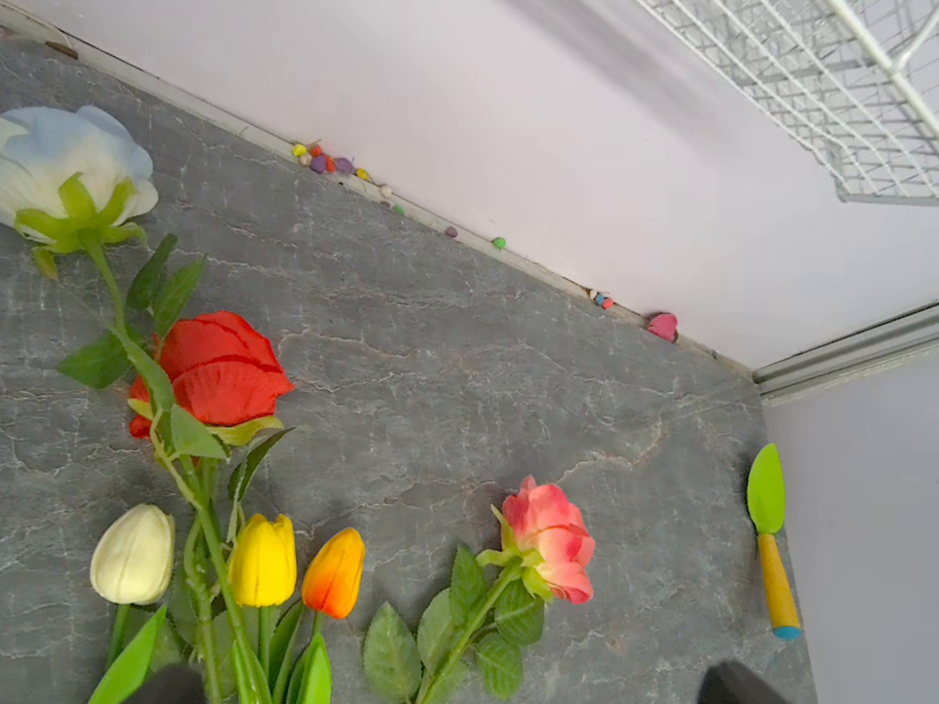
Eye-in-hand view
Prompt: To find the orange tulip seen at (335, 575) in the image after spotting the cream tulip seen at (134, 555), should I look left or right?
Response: right

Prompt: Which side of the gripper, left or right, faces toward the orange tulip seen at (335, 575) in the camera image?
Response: left

